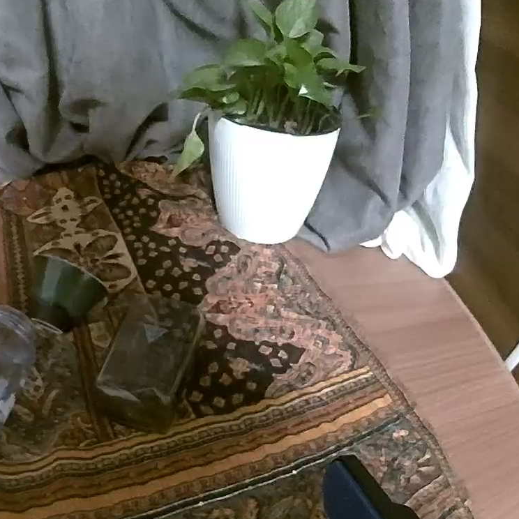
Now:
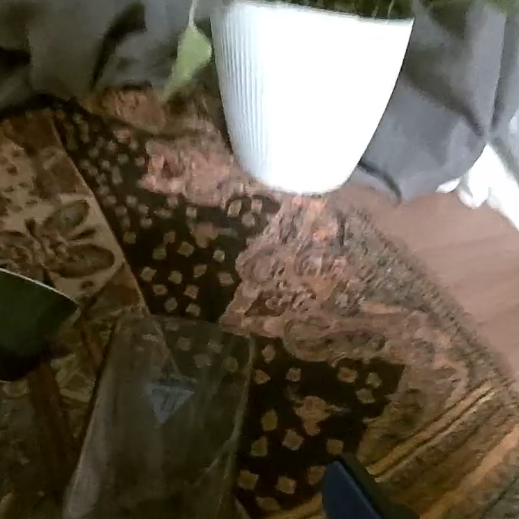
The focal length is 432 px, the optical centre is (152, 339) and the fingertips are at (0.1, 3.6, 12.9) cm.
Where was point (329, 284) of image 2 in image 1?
[263, 299]
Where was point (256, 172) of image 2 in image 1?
[230, 227]
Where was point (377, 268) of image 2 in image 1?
[299, 293]
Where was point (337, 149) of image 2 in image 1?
[285, 214]
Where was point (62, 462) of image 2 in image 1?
[89, 376]
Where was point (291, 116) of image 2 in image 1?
[252, 193]
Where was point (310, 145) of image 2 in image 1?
[268, 210]
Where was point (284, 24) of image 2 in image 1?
[248, 137]
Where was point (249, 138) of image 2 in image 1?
[226, 204]
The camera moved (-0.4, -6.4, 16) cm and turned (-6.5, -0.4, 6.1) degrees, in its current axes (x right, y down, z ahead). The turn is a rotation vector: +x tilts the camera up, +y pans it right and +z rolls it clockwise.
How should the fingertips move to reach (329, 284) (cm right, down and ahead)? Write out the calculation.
Same point in image 1: (263, 299)
Lens distortion: too large to triangulate
Depth ≈ 25.5 cm
Right of the camera ≈ 11.2 cm
Down from the camera ≈ -3.5 cm
From the fingertips = (right, down, depth) − fingertips = (11.2, -3.5, 25.5) − (0.1, 3.6, 12.9) = (11.1, -7.1, 12.6) cm
Between the fingers? no
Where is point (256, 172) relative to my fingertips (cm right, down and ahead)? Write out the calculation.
Same point in image 1: (230, 227)
Lens distortion: too large to triangulate
Depth ≈ 31.3 cm
Right of the camera ≈ 8.1 cm
Down from the camera ≈ -13.0 cm
From the fingertips = (right, down, depth) − fingertips = (8.1, -13.0, 31.3) − (0.1, 3.6, 12.9) = (8.0, -16.6, 18.4) cm
Between the fingers? no
